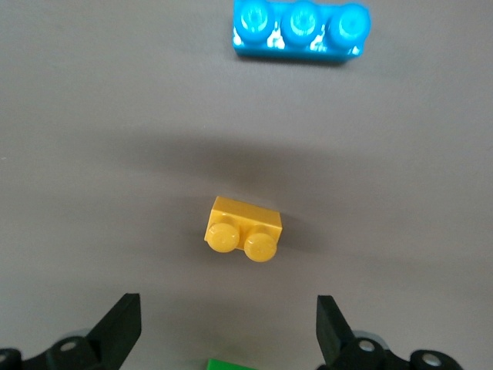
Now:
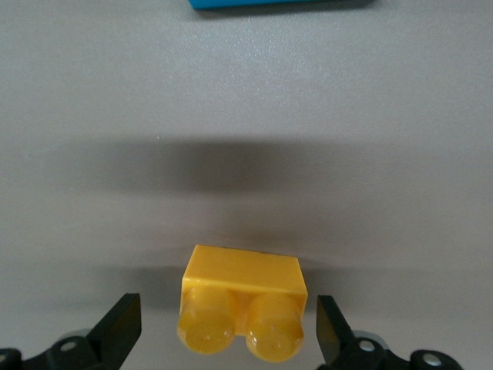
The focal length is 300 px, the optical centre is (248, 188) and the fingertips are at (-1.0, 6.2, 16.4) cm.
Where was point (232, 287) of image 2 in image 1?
[239, 218]
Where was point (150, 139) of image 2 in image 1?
[199, 126]
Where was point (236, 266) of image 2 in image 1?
[241, 209]
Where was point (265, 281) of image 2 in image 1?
[258, 219]
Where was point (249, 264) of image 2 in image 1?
[249, 210]
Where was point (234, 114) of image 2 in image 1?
[252, 118]
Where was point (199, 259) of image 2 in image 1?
[220, 203]
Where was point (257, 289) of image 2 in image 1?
[253, 222]
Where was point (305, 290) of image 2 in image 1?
[281, 227]
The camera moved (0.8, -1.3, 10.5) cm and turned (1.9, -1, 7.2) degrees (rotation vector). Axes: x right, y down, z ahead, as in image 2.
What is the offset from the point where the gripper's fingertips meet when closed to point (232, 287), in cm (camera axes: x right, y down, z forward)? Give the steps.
In image 1: (239, 218)
Lens distortion: small
Without the rotation = (239, 218) rotated by (-1.9, 1, -7.2) degrees = (249, 229)
Parallax in y = 229 - 287 = -58 px
Pixels from centre = 229 - 188 = 41 px
Depth = (focal length × move down - pixels from centre × move ahead) / parallax = (300 × (-1.3) - 41 × 10.5) / (-58) = (-390 - 430.5) / (-58) = -820.5 / (-58) = 14.1 cm
Right of the camera = (x - centre x) × depth / focal length = (232 - 248) × 14.1 / 300 = -0.8 cm
Down from the camera = (y - centre y) × depth / focal length = (287 - 188) × 14.1 / 300 = 4.7 cm
From the fingertips = (right, down, depth) - fingertips = (-0.8, 4.7, 14.1) - (-1.0, 6.2, 16.4) = (0.2, -1.5, -2.3) cm
If I closed now, would that point be between the fingertips? maybe
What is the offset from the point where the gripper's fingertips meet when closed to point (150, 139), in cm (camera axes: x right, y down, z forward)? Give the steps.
In image 1: (199, 126)
Lens distortion: small
Without the rotation = (199, 126) rotated by (-1.9, 1, -7.2) degrees = (198, 143)
Parallax in x = 198 - 150 = 48 px
Pixels from centre = 198 - 248 = -50 px
Depth = (focal length × move right - pixels from centre × move ahead) / parallax = (300 × 0.8 - (-50) × 10.5) / 48 = (240 - (-525)) / 48 = 765 / 48 = 15.9 cm
Right of the camera = (x - centre x) × depth / focal length = (150 - 248) × 15.9 / 300 = -5.2 cm
Down from the camera = (y - centre y) × depth / focal length = (139 - 188) × 15.9 / 300 = -2.6 cm
From the fingertips = (right, down, depth) - fingertips = (-5.2, -2.6, 15.9) - (-1.0, 6.2, 16.4) = (-4.2, -8.8, -0.5) cm
If I closed now, would that point be between the fingertips? no
